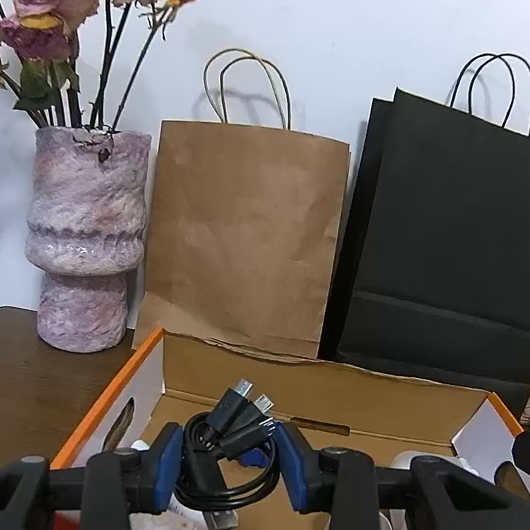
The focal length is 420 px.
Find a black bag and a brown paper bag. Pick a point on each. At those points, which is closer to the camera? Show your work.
Black bag: pixel (465, 225), depth ≈ 36.2 cm
Brown paper bag: pixel (248, 202), depth ≈ 42.5 cm
Comparison: 36.2 < 42.5
Answer: black bag
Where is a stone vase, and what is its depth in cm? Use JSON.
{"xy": [87, 212], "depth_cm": 38.1}
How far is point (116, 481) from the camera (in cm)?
8.6
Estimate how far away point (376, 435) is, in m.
0.392
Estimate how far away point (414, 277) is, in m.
0.385
